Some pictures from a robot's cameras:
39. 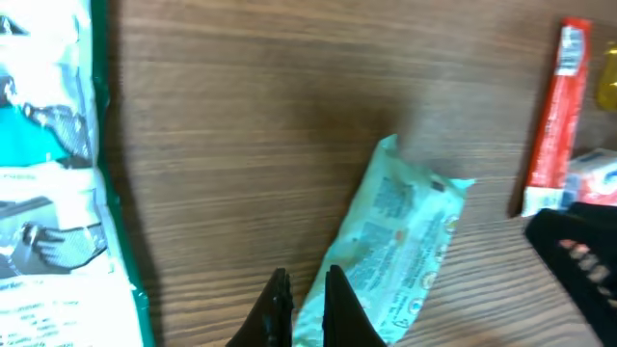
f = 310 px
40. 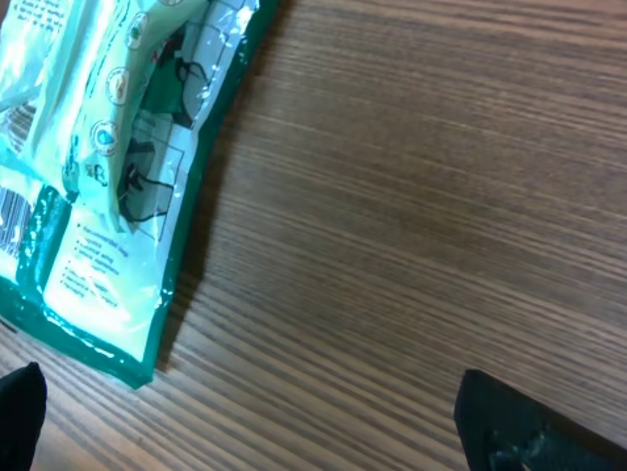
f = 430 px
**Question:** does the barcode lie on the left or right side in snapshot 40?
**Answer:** left

